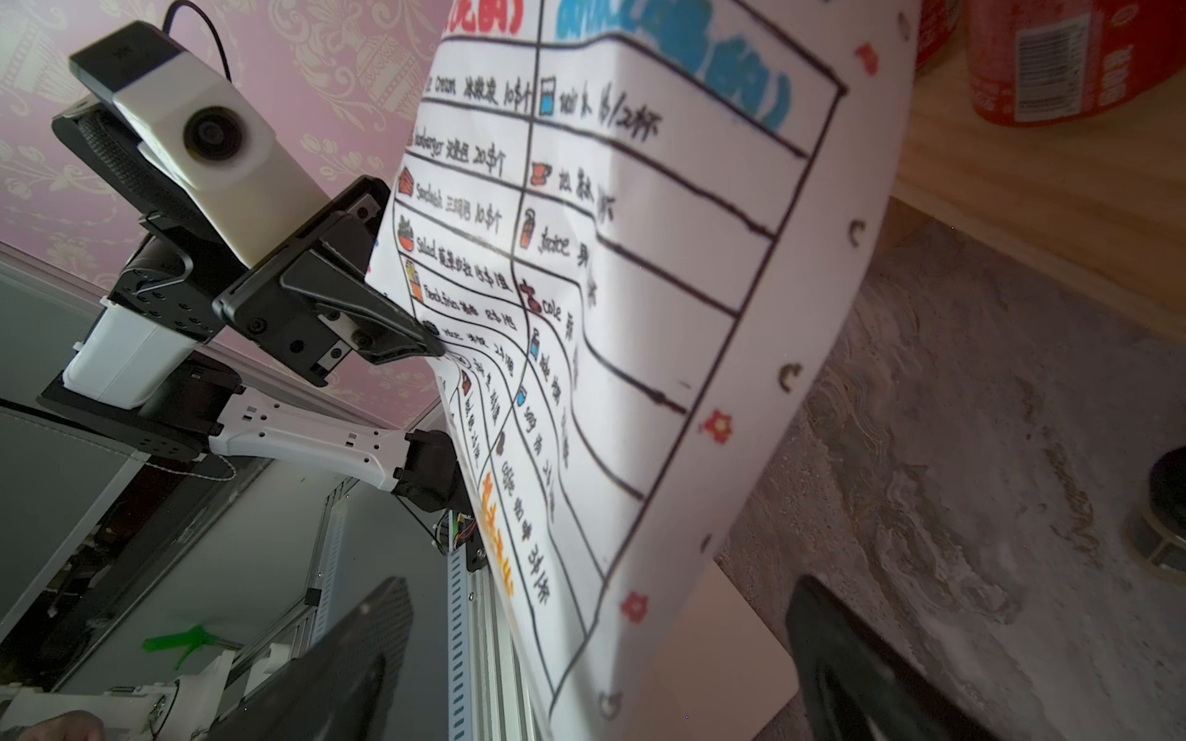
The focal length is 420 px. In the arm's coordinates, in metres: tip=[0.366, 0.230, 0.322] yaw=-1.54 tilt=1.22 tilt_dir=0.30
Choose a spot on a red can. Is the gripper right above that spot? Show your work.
Red can: at (1060, 57)
Going straight down, the gripper lands at: (852, 682)
Gap right in the picture ≈ 0.166 m
Gap up in the picture ≈ 0.155 m
Picture right, in the arm's axes = (cos(yaw), sin(yaw)) = (cos(-1.54), sin(-1.54)) = (0.031, -1.000)
Picture up, in the arm's axes = (-sin(yaw), cos(yaw)) = (1.000, 0.031)
Move = gap right × picture right + gap up × picture up = 0.166 × (0.031, -1.000) + 0.155 × (1.000, 0.031) = (0.160, -0.161) m
New position = tip + move = (0.366, 0.230) + (0.160, -0.161) = (0.526, 0.069) m
Distance to move = √(0.160² + (-0.161)²) = 0.227 m
Lined up (within 0.02 m)? 0.227 ≥ 0.02, so no
